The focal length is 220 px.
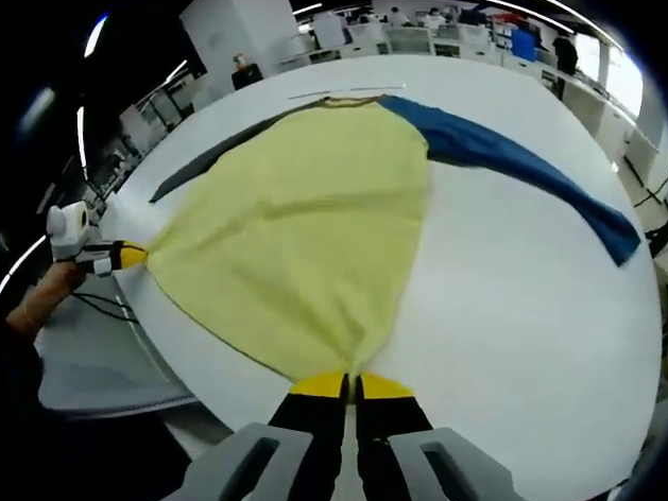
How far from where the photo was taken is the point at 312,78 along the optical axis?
577 millimetres

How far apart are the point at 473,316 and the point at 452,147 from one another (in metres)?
0.173

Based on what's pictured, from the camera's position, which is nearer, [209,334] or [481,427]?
[481,427]

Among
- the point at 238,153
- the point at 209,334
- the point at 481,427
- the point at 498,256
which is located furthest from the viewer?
the point at 238,153

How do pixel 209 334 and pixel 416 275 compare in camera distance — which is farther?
pixel 209 334

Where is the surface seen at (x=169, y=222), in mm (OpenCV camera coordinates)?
(-257, -49, 281)

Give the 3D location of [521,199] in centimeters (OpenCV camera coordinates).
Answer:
(16.4, -5.0, 14.4)

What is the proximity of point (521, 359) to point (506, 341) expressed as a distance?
0.060ft

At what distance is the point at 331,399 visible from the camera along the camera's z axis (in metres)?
0.077

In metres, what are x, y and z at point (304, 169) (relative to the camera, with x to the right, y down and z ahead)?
(-0.032, -0.087, 0.228)

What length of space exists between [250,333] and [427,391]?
0.428 feet

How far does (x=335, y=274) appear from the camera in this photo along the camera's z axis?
15.3 centimetres

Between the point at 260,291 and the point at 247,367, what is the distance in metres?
0.061

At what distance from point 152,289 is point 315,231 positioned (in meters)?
0.256

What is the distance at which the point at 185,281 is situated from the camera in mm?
206

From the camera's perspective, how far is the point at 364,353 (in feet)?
0.396

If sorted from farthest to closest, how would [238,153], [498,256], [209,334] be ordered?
[238,153], [209,334], [498,256]

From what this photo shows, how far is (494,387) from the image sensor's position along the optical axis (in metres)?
0.091

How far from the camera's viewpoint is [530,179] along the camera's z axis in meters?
0.155

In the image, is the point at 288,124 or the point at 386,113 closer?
the point at 386,113

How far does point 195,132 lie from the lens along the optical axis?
67.7 cm

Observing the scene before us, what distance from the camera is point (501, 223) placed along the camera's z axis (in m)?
0.141

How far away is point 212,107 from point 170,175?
0.787m
